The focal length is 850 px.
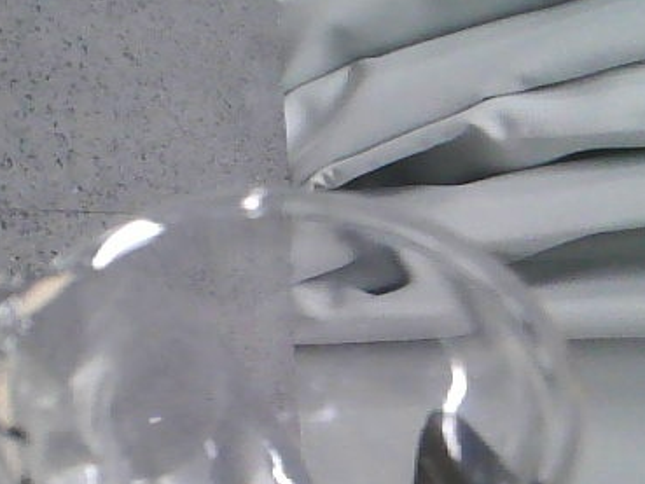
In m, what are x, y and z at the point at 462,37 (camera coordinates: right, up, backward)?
(0.086, 0.126, -0.537)

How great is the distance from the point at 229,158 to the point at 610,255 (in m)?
0.229

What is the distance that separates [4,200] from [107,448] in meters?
0.239

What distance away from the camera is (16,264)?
0.323 meters

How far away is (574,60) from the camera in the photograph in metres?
0.489

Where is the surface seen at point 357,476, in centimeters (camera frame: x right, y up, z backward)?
(0.5, -3.4, -12.5)

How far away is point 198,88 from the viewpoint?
1.526 ft

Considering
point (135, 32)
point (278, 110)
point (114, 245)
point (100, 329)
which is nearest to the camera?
point (100, 329)

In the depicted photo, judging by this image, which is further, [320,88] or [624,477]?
[320,88]

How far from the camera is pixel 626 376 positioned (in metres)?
0.540

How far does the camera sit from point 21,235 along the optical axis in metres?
0.326

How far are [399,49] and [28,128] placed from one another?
292 mm

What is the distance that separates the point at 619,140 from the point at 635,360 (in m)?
0.144

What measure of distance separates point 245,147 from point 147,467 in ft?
1.420

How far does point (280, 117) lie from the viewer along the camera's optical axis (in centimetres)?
56.7

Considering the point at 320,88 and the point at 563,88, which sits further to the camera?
the point at 320,88

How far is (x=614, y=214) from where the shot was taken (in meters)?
0.481

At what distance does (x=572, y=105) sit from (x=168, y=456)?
435 mm

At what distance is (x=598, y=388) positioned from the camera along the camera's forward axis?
0.544 metres

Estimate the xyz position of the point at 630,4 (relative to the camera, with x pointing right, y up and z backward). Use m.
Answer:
(0.169, 0.131, -0.486)

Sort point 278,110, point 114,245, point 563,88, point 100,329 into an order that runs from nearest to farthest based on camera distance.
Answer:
point 100,329
point 114,245
point 563,88
point 278,110

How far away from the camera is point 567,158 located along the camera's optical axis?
51.0 centimetres
